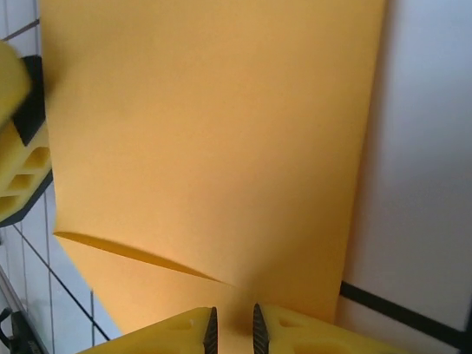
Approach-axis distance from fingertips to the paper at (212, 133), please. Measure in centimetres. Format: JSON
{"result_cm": 2.8}

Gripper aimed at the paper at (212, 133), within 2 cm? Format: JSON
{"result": false}

